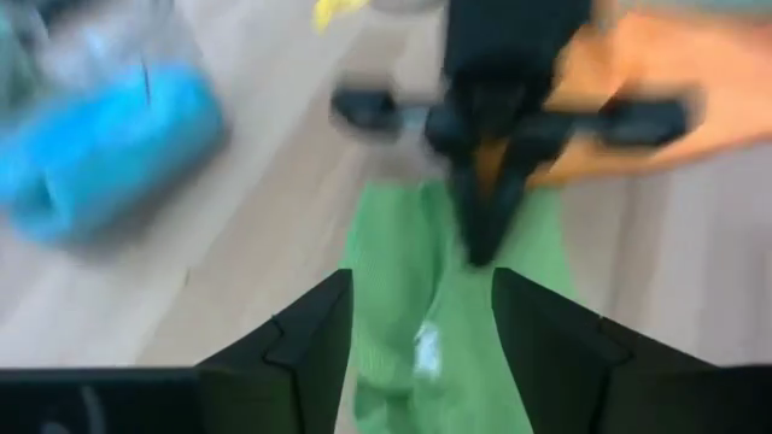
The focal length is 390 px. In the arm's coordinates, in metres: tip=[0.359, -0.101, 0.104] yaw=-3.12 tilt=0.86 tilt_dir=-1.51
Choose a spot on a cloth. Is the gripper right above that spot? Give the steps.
Cloth: at (436, 383)
Where the gripper would land: (417, 358)
Error right in the picture ≈ 0.009 m
Error up in the picture ≈ -0.013 m
Picture right, in the arm's axes = (cos(yaw), sin(yaw)) = (cos(-3.12), sin(-3.12)) = (-1.000, -0.022)
Picture up, in the arm's axes = (-sin(yaw), cos(yaw)) = (0.022, -1.000)
Move = error right * picture right + error up * picture up = 0.009 * (-1.000, -0.022) + (-0.013) * (0.022, -1.000) = (-0.009, 0.013) m
Target = tip + move = (0.359, -0.101) + (-0.009, 0.013) = (0.350, -0.088) m
Distance to move = sqrt((-0.009)^2 + 0.013^2) = 0.016 m
Lined up (within 0.02 m)? 0.016 < 0.02, so yes
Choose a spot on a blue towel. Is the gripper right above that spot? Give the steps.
Blue towel: at (113, 140)
Where the gripper would land: (417, 358)
Error right in the picture ≈ -0.178 m
Error up in the picture ≈ 0.117 m
Picture right, in the arm's axes = (cos(yaw), sin(yaw)) = (cos(-3.12), sin(-3.12)) = (-1.000, -0.022)
Picture up, in the arm's axes = (-sin(yaw), cos(yaw)) = (0.022, -1.000)
Move = error right * picture right + error up * picture up = -0.178 * (-1.000, -0.022) + 0.117 * (0.022, -1.000) = (0.181, -0.113) m
Target = tip + move = (0.359, -0.101) + (0.181, -0.113) = (0.540, -0.214) m
Distance to move = sqrt(0.181^2 + (-0.113)^2) = 0.213 m
Lined up (within 0.02 m)? 0.213 >= 0.02, so no
